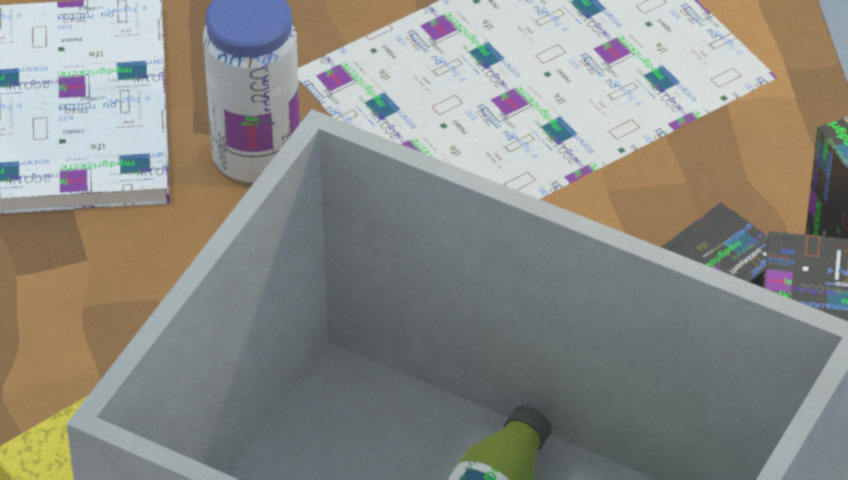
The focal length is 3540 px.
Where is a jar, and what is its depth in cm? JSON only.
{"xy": [250, 83], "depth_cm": 249.3}
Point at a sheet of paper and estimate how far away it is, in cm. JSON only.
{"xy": [536, 82], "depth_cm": 264.4}
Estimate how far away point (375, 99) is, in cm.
263.3
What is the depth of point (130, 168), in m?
2.566
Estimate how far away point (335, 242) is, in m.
2.389
